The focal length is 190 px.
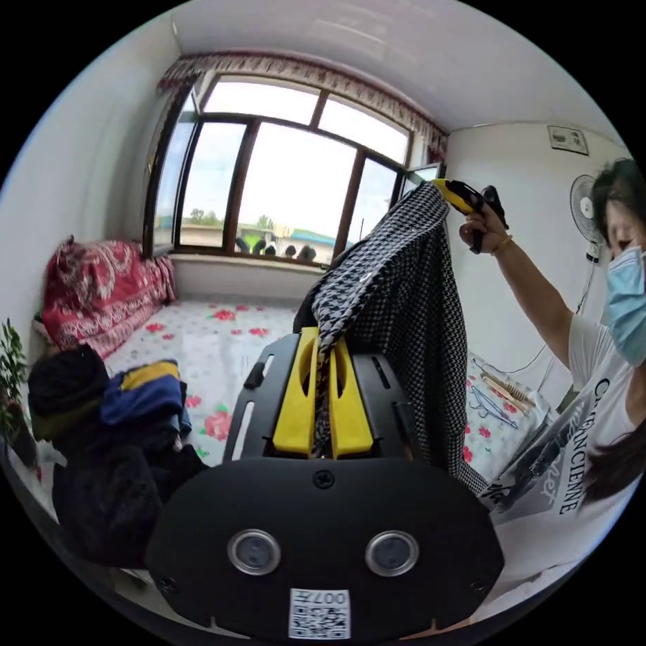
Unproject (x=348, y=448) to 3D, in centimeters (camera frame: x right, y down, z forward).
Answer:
(0.9, 4.4, 5.9)

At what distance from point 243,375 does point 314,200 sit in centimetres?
195.8

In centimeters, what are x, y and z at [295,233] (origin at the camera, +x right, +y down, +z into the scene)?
(-31.9, -101.2, 207.6)

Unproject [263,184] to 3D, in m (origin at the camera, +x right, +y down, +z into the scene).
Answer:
(-0.646, -1.478, 1.734)

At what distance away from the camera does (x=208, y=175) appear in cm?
150.3

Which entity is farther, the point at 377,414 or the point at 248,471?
the point at 377,414

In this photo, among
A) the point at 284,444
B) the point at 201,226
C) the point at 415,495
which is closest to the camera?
the point at 415,495

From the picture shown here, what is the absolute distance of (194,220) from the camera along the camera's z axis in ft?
5.54

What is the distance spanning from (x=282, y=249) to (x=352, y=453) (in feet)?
7.47

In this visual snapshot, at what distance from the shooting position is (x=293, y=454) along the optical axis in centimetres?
5.8

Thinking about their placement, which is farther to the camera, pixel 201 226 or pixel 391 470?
pixel 201 226

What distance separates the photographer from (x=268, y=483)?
4.3 centimetres

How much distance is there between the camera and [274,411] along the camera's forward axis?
7.0cm

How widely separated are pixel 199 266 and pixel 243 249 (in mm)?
523

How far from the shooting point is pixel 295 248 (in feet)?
7.03

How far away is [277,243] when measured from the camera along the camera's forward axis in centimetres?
206.4

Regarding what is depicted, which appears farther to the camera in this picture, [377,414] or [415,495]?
[377,414]

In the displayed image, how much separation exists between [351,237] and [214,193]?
166.6 centimetres

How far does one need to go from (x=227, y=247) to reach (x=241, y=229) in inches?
9.67

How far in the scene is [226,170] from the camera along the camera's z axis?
154.2 centimetres

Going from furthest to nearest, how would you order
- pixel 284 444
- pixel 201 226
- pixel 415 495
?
pixel 201 226
pixel 284 444
pixel 415 495

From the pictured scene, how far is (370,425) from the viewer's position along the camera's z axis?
0.216 feet

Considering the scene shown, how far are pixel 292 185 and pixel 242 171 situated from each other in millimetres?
567
